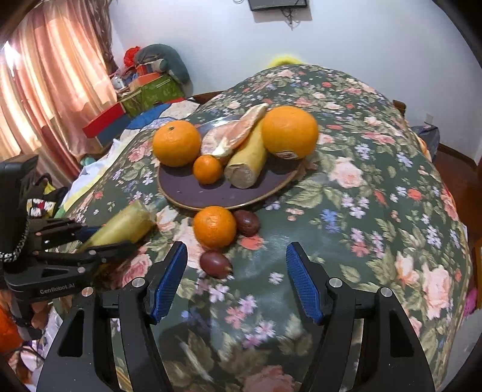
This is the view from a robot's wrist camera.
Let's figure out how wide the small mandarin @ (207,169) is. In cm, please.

It's about 3.4cm across.

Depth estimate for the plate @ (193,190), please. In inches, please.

It's roughly 8.4in from the lens.

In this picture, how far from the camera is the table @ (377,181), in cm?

About 16.9cm.

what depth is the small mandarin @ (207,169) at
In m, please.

It's roughly 0.199m from the lens.

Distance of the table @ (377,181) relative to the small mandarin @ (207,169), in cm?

Looks like 19.6cm.

